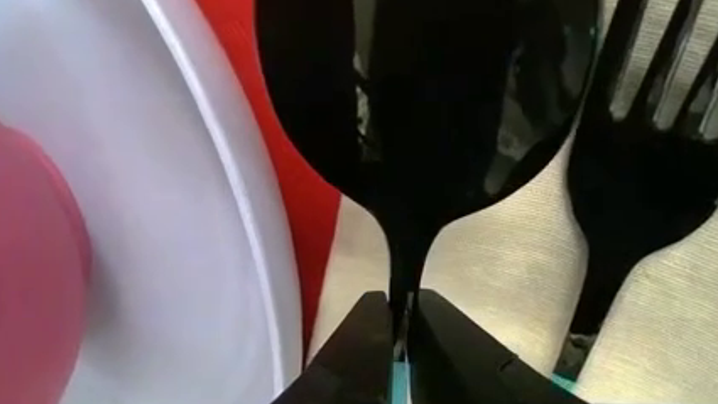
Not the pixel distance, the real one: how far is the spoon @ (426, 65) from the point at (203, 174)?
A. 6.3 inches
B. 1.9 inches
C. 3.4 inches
C.
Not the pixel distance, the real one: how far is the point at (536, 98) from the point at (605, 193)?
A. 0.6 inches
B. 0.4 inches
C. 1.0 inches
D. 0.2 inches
C.
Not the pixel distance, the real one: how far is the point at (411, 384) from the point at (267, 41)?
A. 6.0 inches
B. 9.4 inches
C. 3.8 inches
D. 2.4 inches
D.
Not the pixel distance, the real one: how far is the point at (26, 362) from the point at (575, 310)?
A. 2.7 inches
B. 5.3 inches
B.
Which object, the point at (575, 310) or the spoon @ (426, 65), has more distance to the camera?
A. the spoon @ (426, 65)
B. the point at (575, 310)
B.
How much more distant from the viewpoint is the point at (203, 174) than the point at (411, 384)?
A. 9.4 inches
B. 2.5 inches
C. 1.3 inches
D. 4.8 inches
B.
